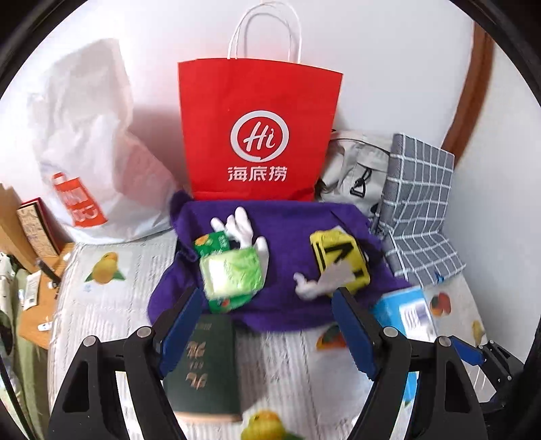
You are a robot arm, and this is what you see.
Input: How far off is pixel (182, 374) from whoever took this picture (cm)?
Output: 15.7 cm
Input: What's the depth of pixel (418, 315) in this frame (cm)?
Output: 22.3 cm
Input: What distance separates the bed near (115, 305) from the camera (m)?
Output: 0.242 m
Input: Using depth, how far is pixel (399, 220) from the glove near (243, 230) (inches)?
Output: 12.0 in
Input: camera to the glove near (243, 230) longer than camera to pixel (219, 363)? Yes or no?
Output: yes
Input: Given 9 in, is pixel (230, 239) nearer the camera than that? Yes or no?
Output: no
